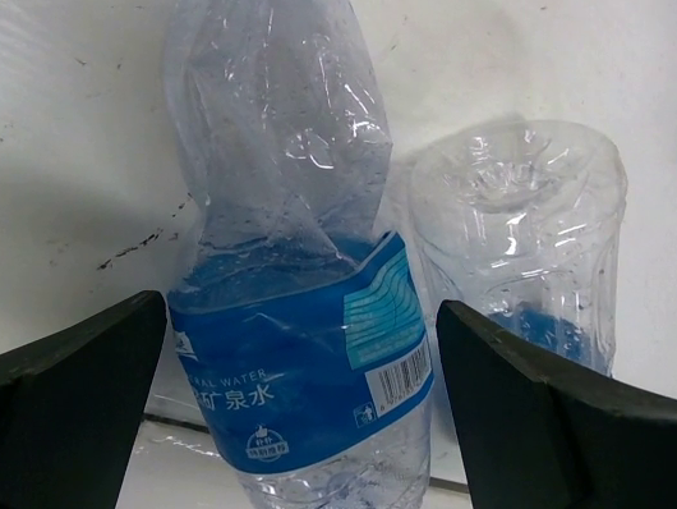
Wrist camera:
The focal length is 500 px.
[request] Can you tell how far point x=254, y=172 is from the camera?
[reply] 150 mm
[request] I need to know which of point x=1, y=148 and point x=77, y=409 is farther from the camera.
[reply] point x=1, y=148
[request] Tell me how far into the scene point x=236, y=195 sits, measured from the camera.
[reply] 150 mm
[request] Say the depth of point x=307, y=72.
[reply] 151 mm
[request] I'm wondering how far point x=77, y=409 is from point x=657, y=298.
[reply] 280 mm
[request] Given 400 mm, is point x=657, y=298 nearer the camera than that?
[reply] yes
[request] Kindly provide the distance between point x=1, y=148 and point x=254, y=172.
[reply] 70 mm
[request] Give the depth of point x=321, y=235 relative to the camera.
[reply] 149 mm
